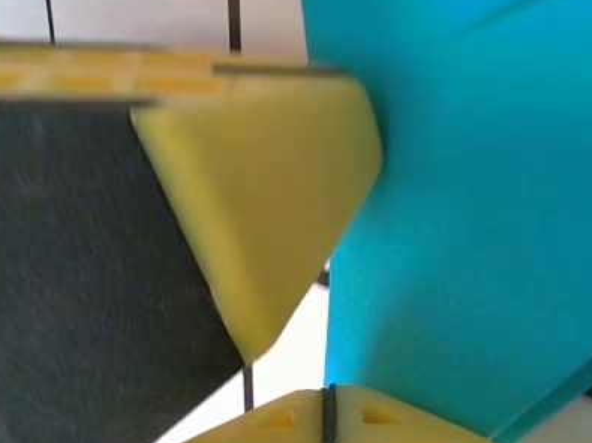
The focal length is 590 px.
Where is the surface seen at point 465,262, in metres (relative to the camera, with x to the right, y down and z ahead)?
(0.025, 0.006, 0.088)

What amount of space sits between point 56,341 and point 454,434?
0.161 ft

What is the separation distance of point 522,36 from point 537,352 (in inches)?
1.69

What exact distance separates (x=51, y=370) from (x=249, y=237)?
27 millimetres

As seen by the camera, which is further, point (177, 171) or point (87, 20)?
point (87, 20)

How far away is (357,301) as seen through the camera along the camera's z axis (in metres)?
0.11

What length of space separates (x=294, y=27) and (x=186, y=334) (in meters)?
0.06

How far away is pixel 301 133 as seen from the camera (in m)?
0.08

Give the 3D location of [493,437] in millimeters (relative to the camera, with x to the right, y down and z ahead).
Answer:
(30, 33, 90)

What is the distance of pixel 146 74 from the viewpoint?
82mm

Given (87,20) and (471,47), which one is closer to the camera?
(471,47)

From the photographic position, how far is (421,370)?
3.87 inches

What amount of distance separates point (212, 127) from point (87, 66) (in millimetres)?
30

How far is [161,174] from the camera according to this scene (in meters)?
0.06

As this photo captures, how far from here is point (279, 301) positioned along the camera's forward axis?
0.08m

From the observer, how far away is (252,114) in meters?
0.07

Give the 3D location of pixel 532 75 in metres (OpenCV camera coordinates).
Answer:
(0.030, -0.019, 0.074)

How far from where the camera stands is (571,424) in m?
0.08

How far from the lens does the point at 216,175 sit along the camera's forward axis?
0.07 meters

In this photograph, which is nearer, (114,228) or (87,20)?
(114,228)

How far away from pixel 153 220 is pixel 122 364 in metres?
0.02
